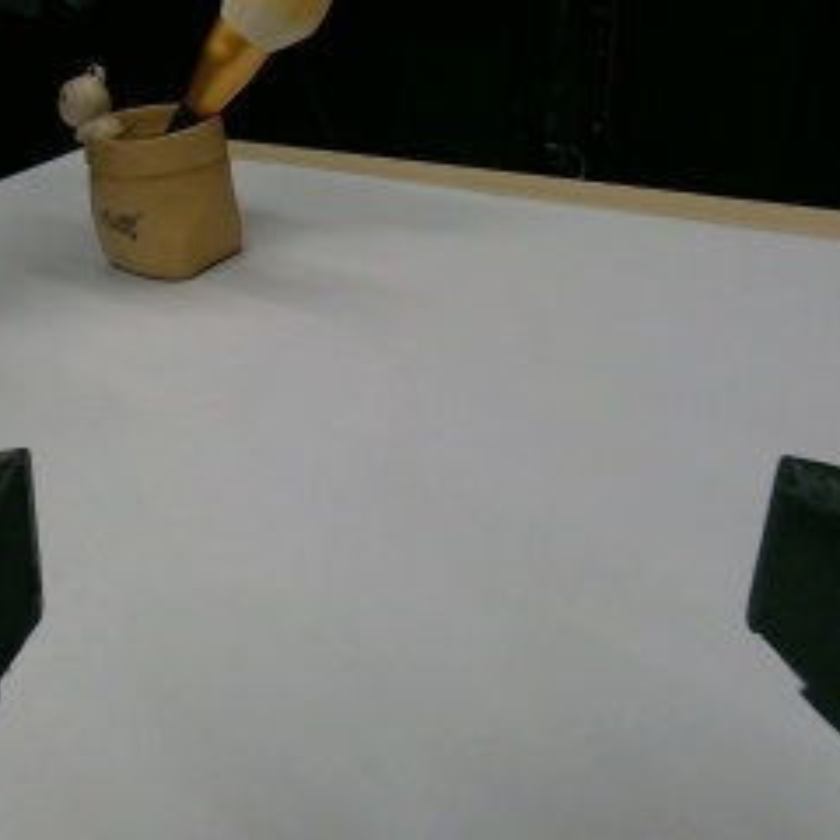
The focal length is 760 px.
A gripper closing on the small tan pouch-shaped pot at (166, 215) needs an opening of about 7.7 centimeters.
